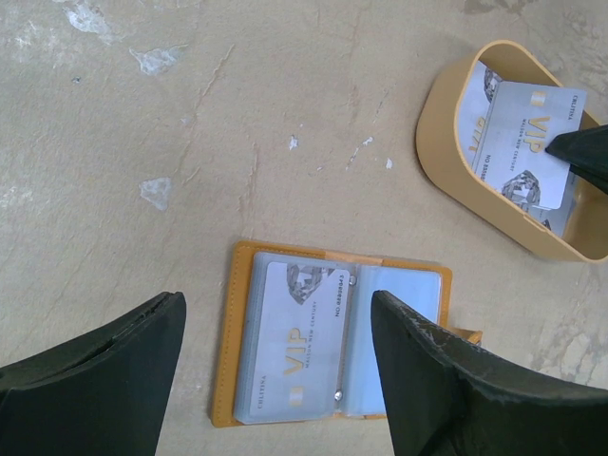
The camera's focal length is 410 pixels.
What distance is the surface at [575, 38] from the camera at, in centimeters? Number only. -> 36.7
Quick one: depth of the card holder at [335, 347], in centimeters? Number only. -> 24.3
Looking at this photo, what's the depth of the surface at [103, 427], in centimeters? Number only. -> 8.4
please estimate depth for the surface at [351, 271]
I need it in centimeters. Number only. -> 25.4
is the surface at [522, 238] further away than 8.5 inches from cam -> Yes
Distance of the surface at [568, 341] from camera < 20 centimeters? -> No
